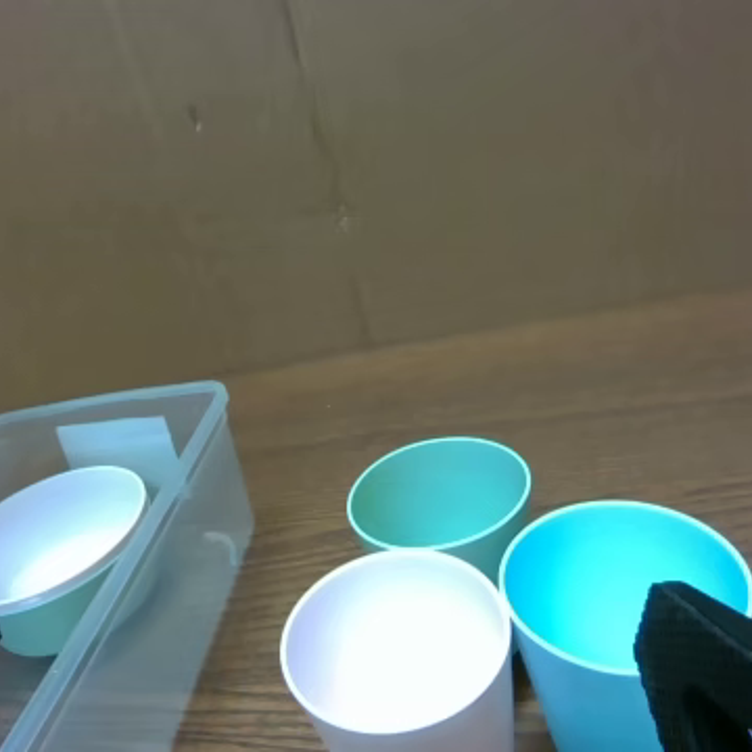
**Question:** Which way across the photo must the container @ (97, 698) be dragged so that it reaches the green cup @ (441, 494)? Answer right or left.
**Answer:** Right

**Question:** Starting from the green cup @ (441, 494), which way in the image do you go to reach the container @ (97, 698): up or down?
**Answer:** Down

**Question:** Which way along the left-right axis of the frame is the white cup @ (400, 627) from the hand?
**Answer:** Right

**Question:** Up or down in the image: which way must the green cup @ (441, 494) move to reach the white cup @ (400, 627)?
**Answer:** Down

